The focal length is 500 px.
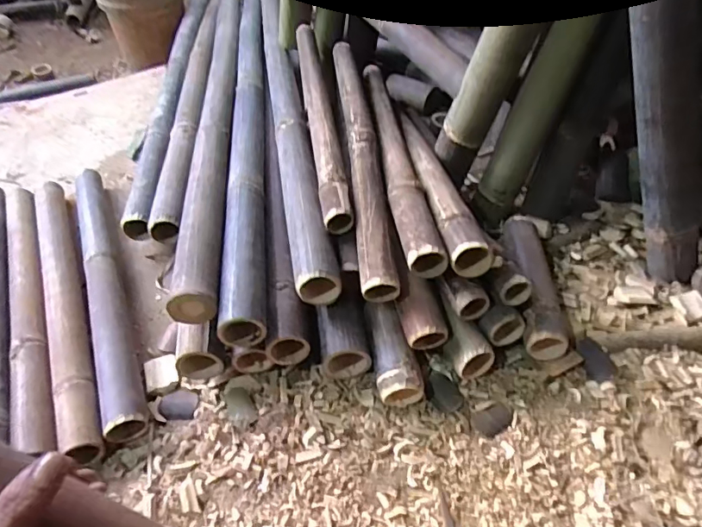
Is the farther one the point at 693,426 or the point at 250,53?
the point at 250,53

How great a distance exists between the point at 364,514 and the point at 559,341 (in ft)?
1.105

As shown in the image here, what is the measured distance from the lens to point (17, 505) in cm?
29.4

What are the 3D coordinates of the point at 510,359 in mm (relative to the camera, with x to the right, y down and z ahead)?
(227, 136, 717)

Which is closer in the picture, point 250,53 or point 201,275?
point 201,275

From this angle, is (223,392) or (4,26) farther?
(4,26)

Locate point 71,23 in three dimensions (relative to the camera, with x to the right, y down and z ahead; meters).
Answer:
(-1.233, -1.057, 2.219)

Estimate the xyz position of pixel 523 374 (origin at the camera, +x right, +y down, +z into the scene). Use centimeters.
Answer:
(24.0, 15.5, 70.1)

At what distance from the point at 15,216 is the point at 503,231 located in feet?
3.028

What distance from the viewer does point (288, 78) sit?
110.3 centimetres

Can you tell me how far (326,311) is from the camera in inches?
28.57

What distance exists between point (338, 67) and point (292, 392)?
0.659m

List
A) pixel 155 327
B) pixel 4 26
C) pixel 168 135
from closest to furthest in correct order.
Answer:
1. pixel 155 327
2. pixel 168 135
3. pixel 4 26

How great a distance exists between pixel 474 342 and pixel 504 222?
310 mm

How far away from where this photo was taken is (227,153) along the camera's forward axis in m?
0.934

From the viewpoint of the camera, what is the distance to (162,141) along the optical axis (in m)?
1.086

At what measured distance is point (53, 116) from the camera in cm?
136.7

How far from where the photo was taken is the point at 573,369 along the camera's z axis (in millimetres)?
693

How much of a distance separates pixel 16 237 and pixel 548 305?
93.9 cm

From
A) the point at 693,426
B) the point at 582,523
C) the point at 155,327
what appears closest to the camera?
the point at 582,523

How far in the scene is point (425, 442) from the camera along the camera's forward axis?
64.6 centimetres

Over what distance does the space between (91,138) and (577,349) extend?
3.905 ft

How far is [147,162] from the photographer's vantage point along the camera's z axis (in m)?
1.032
